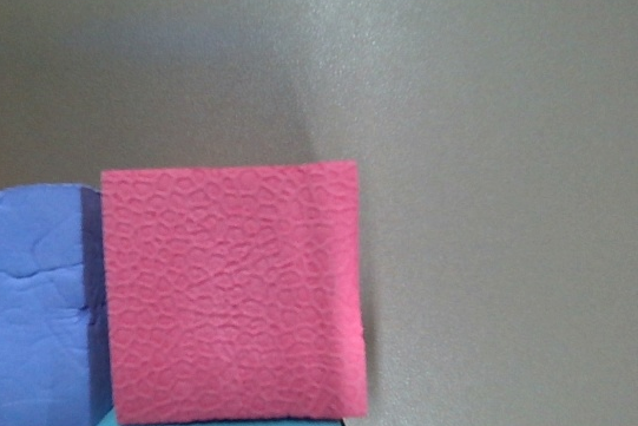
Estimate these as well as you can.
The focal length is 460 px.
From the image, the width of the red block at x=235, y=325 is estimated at 0.06 m.
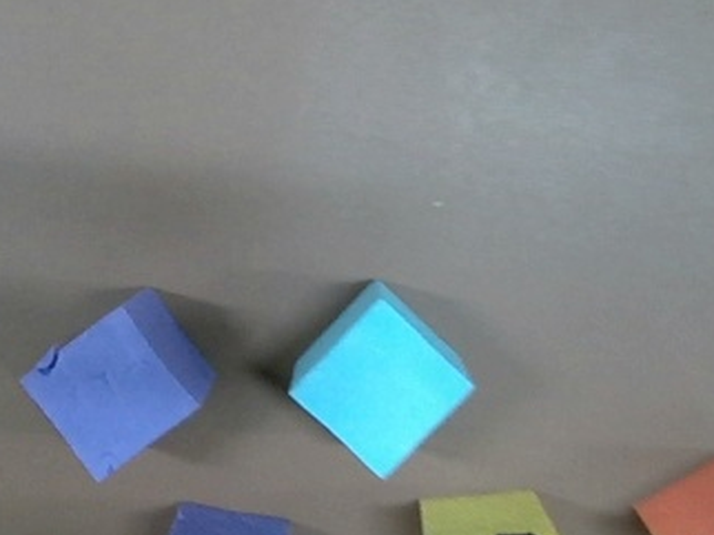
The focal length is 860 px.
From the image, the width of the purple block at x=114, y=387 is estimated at 0.08 m.
